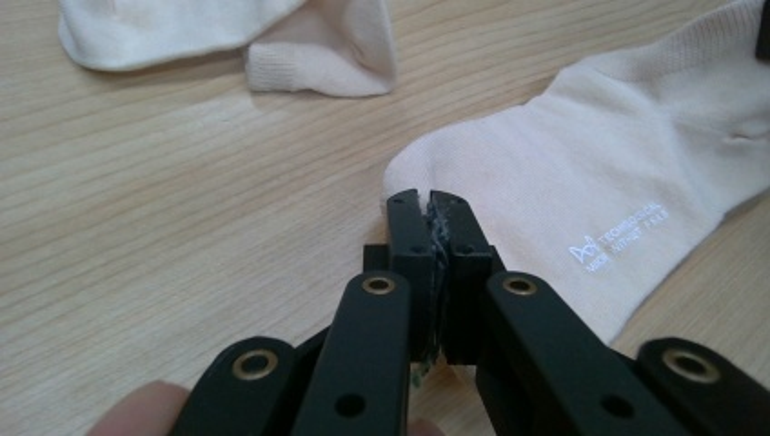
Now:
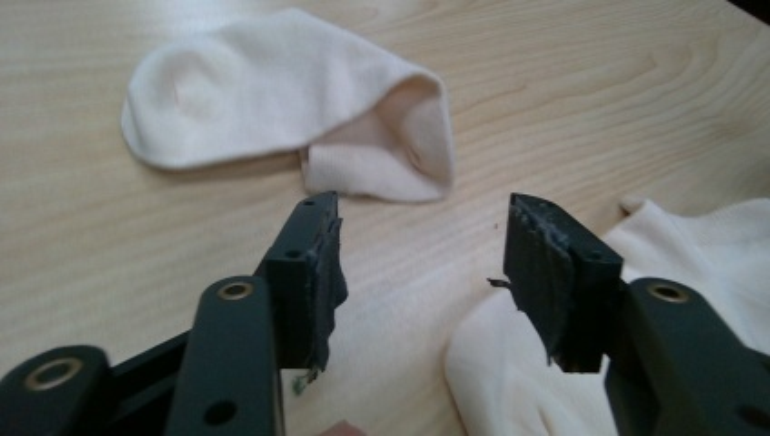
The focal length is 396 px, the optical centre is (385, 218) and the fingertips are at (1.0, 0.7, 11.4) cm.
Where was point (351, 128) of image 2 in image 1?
[291, 24]
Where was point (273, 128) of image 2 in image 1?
[212, 27]
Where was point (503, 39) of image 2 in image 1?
out of view
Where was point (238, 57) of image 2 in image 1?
out of view
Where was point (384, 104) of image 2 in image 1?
[321, 1]
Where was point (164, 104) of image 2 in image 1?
[100, 11]
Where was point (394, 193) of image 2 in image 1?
[338, 88]
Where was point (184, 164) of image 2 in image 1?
[123, 65]
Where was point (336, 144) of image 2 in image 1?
[277, 41]
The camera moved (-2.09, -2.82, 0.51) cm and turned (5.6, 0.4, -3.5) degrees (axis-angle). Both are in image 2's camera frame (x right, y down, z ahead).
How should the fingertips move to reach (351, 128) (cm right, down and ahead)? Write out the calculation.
Same point in image 1: (291, 24)
Lens distortion: small
Without the rotation = (291, 24) rotated by (-5.6, -0.4, 3.5) degrees = (302, 65)
Disparity in y = 65 − 128 = -63 px
Pixels from centre = 65 − 218 = -153 px
Depth = (focal length × move down − pixels from centre × move ahead) / disparity = (396 × (-2.82) − (-153) × 0.51) / (-63) = (-1116.72 − (-78.03)) / (-63) = -1038.69 / (-63) = 16.5 cm
Right of the camera = (x − centre x) × depth / focal length = (351 − 385) × 16.5 / 396 = -1.4 cm
Down from the camera = (y − centre y) × depth / focal length = (128 − 218) × 16.5 / 396 = -3.8 cm
Offset = (right, down, depth) − fingertips = (-1.4, -3.8, 16.5) − (1.0, 0.7, 11.4) = (-2.4, -4.5, 5.1) cm
Would the fingertips close on that exact spot? no
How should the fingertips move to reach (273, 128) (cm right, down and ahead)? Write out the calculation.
Same point in image 1: (212, 27)
Lens distortion: small
Without the rotation = (212, 27) rotated by (-5.6, -0.4, 3.5) degrees = (226, 63)
Disparity in y = 63 − 128 = -65 px
Pixels from centre = 63 − 218 = -155 px
Depth = (focal length × move down − pixels from centre × move ahead) / disparity = (396 × (-2.82) − (-155) × 0.51) / (-65) = (-1116.72 − (-79.05)) / (-65) = -1037.67 / (-65) = 16.0 cm
Right of the camera = (x − centre x) × depth / focal length = (273 − 385) × 16.0 / 396 = -4.5 cm
Down from the camera = (y − centre y) × depth / focal length = (128 − 218) × 16.0 / 396 = -3.6 cm
Offset = (right, down, depth) − fingertips = (-4.5, -3.6, 16.0) − (1.0, 0.7, 11.4) = (-5.5, -4.3, 4.6) cm
Would the fingertips close on that exact spot? no
